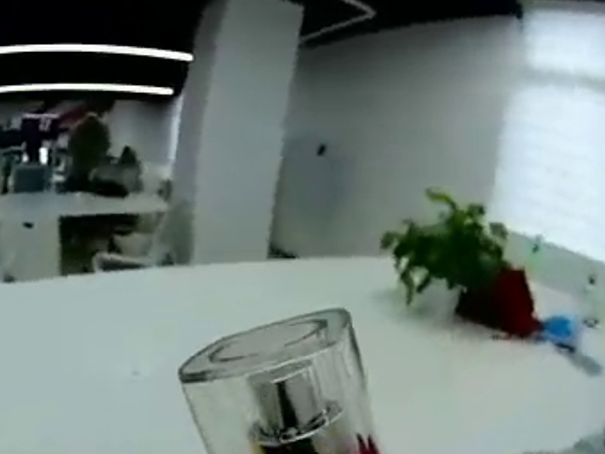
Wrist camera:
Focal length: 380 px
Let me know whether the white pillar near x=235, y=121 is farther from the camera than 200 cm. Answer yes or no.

Yes

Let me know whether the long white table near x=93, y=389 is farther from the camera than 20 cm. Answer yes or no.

Yes

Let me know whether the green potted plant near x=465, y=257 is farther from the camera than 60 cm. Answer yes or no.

Yes

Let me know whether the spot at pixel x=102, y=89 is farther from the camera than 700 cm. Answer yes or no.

No

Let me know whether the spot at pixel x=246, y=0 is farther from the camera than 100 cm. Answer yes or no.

Yes

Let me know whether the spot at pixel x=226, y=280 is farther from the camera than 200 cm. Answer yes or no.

No

